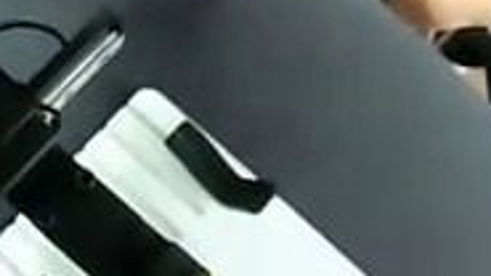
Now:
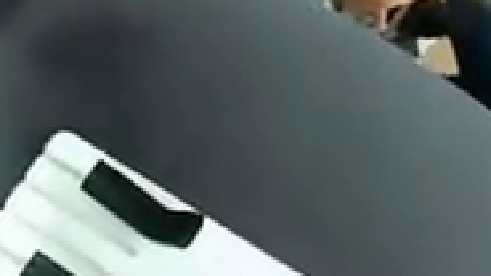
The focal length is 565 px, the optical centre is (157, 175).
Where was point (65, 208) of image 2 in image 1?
[141, 160]
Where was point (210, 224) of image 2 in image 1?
[275, 197]
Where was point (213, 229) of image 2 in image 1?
[277, 202]
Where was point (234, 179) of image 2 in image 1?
[299, 160]
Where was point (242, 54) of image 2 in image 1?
[320, 47]
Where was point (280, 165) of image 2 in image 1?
[340, 155]
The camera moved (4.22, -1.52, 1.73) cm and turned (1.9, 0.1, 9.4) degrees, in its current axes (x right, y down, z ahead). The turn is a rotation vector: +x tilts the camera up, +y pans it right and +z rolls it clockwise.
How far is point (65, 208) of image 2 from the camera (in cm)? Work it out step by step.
In image 1: (141, 160)
Lens distortion: small
Corrected for the turn = (141, 160) rotated by (-1.9, -0.1, -9.4) degrees = (139, 182)
Disparity in x = 139 - 65 = 74 px
Pixels from centre = 139 - 157 = -18 px
Depth = (focal length * move right - pixels from centre * move ahead) / disparity = (565 * 4.22 - (-18) * 1.73) / 74 = (2384.3 - (-31.14)) / 74 = 2415.44 / 74 = 32.6 cm
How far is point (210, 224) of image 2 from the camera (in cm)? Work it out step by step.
In image 1: (275, 197)
Lens distortion: small
Corrected for the turn = (275, 197) rotated by (-1.9, -0.1, -9.4) degrees = (278, 196)
Disparity in x = 278 - 210 = 68 px
Pixels from centre = 278 - 157 = 121 px
Depth = (focal length * move right - pixels from centre * move ahead) / disparity = (565 * 4.22 - 121 * 1.73) / 68 = (2384.3 - 209.33) / 68 = 2174.97 / 68 = 32.0 cm
